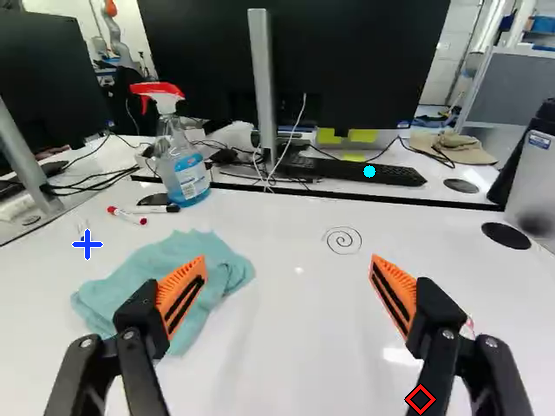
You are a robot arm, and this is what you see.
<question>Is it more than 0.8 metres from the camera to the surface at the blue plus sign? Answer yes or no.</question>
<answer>No.</answer>
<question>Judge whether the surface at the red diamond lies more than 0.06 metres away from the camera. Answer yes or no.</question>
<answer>Yes.</answer>
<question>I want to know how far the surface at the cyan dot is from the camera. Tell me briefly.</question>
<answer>Looks like 0.626 metres.</answer>
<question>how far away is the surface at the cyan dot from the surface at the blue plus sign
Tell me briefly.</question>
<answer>About 0.708 metres apart.</answer>
